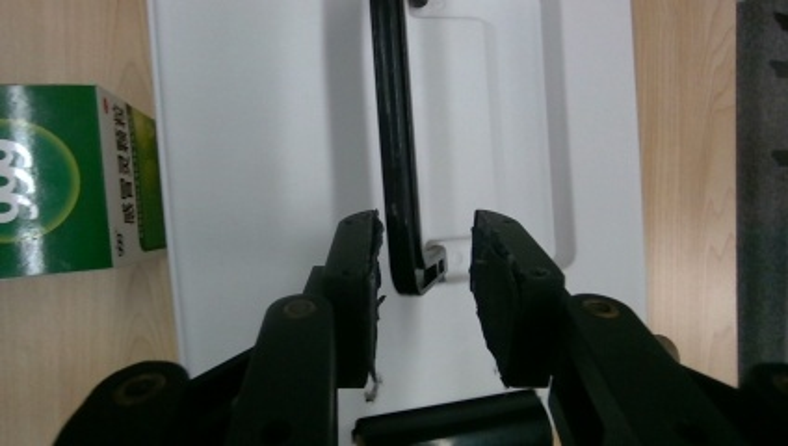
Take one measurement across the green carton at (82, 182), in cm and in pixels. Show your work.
Real size: about 8.3 cm
Edges: (82, 86), (82, 270)
Size in pixels = 270 - 86 = 184 px
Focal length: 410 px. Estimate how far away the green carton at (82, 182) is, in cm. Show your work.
Distance from the camera = focal length * real size / size in pixels = 410 * 8.3 / 184 = 18.5 cm
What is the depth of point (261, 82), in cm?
13.6
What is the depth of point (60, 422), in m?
0.247
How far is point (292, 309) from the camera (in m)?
0.070
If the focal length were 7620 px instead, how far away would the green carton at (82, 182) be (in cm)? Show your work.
Distance from the camera = focal length * real size / size in pixels = 7620 * 8.3 / 184 = 343.7 cm
